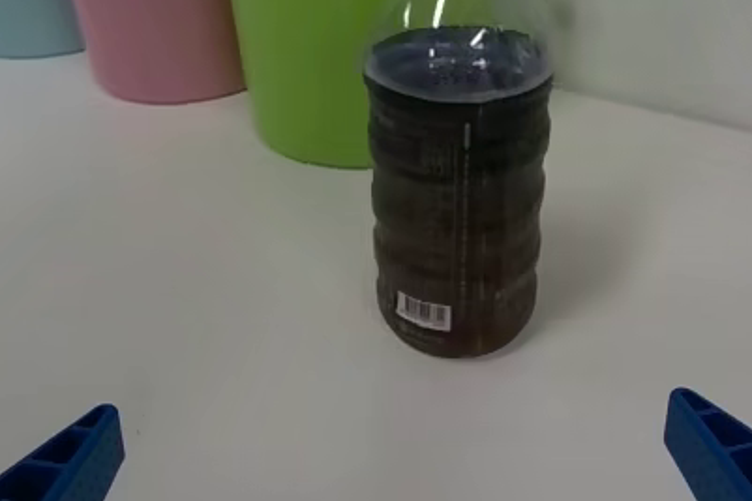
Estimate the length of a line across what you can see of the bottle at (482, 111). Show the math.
Actual size ~ 6.3 cm
Opposite edges: (368, 111), (548, 111)
Size in pixels = 548 - 368 = 180 px
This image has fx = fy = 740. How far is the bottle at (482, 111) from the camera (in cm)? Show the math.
Depth = focal length * actual size / size in pixels = 740 * 6.3 / 180 = 25.9 cm
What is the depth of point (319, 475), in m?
0.262
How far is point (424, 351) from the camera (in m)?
0.309
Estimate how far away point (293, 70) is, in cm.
40.9
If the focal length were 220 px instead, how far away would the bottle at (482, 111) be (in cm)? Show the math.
Depth = focal length * actual size / size in pixels = 220 * 6.3 / 180 = 7.7 cm
